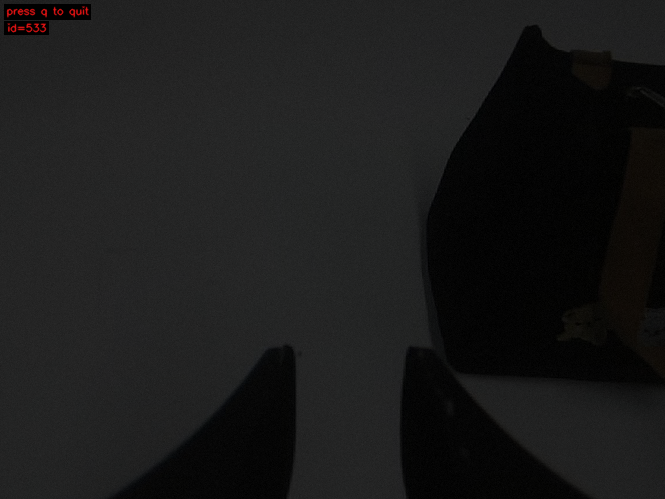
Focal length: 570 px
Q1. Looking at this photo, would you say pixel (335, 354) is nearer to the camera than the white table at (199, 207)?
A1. yes

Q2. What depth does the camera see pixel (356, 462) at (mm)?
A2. 389

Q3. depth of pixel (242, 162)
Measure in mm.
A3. 594

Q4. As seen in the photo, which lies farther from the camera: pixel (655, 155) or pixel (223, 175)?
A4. pixel (223, 175)

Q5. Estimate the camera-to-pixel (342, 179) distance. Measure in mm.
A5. 581

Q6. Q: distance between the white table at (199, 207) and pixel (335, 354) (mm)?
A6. 204

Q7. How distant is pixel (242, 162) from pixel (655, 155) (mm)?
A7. 392

